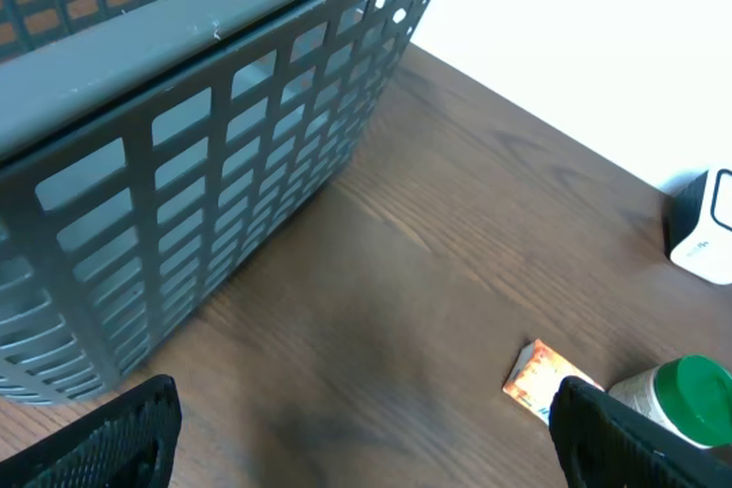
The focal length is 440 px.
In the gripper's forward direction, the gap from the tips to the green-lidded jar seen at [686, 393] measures eighteen centimetres.
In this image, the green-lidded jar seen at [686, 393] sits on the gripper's right.
